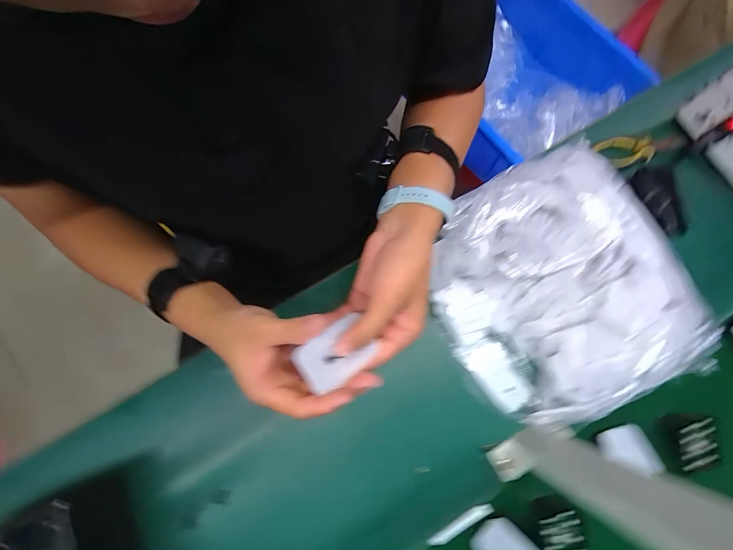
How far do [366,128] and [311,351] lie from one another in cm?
32.4

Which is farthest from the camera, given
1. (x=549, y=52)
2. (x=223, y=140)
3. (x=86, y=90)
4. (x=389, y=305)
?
(x=549, y=52)

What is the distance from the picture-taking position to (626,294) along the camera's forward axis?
39.9 centimetres

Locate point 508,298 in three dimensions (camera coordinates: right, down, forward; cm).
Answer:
(18.8, 3.1, 43.9)

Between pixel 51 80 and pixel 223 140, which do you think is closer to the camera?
pixel 51 80

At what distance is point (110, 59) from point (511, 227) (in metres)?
0.48

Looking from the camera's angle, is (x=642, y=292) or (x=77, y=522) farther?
(x=642, y=292)

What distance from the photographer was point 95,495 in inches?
14.07

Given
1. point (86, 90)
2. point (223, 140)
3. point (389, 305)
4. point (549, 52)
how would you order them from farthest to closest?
point (549, 52), point (223, 140), point (86, 90), point (389, 305)

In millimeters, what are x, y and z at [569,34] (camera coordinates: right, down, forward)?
(496, -586, 809)

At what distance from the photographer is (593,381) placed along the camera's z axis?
38.7cm

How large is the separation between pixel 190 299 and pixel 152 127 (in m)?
0.19

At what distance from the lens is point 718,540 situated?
20.0cm

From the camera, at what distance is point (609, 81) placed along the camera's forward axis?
0.78 m

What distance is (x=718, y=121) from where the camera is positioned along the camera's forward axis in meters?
0.50

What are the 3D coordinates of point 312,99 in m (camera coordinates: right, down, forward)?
(-0.072, -0.235, 0.444)

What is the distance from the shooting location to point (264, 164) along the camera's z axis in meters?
0.43

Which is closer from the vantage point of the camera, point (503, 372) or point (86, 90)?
point (86, 90)

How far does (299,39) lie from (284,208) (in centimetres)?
21.2

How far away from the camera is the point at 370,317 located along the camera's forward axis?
0.868 ft

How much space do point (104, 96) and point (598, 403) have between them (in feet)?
2.01

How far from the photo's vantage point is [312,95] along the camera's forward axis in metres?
0.44

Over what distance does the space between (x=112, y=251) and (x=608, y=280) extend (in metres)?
0.56
